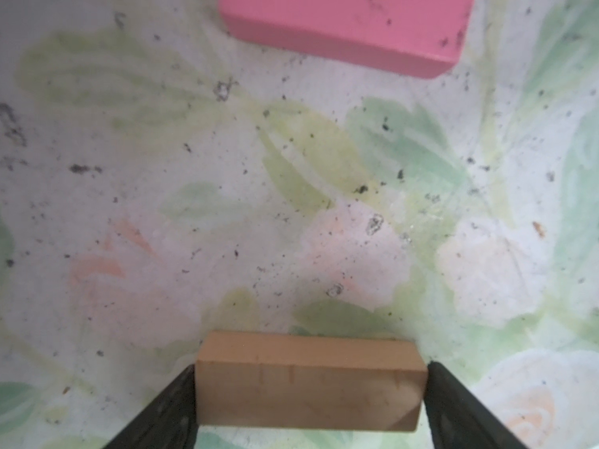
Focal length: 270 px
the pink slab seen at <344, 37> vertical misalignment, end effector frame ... 9.7 cm up
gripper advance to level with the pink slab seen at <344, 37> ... 1.6 cm
